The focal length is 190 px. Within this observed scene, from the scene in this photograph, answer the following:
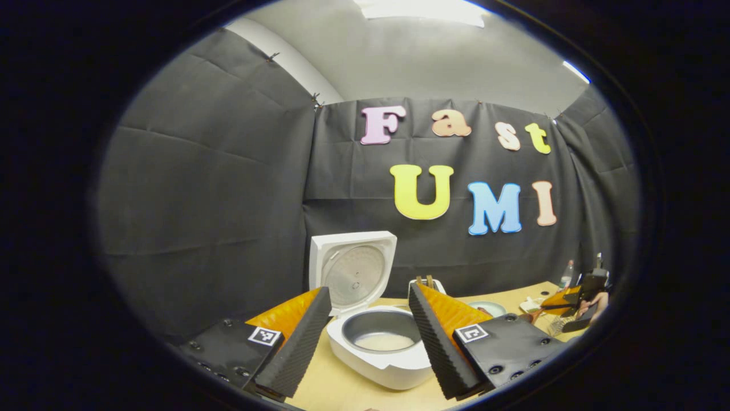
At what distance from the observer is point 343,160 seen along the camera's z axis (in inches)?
43.46

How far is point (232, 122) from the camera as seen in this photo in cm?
55.1

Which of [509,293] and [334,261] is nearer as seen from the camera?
[334,261]

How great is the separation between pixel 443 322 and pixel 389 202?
36.38 inches

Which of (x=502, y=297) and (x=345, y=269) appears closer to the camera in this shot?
(x=345, y=269)

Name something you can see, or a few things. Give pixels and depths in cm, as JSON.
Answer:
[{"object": "open white rice cooker", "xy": [379, 342], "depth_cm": 40.9}]

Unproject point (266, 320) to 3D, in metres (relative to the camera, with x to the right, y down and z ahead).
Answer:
(-0.062, 0.078, 0.078)

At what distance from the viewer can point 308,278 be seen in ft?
3.42

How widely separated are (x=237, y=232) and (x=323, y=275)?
534 mm

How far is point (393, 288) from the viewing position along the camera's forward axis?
938mm

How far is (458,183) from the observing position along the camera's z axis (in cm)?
92.1

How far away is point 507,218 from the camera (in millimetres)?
833

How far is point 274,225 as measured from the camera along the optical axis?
866 mm

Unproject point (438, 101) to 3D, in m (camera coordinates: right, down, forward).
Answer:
(0.510, -0.860, 1.020)

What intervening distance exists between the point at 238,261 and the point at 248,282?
13.4 cm

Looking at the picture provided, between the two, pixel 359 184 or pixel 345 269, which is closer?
pixel 345 269

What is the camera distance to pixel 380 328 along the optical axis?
463 mm

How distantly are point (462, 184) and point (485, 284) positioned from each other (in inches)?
26.83
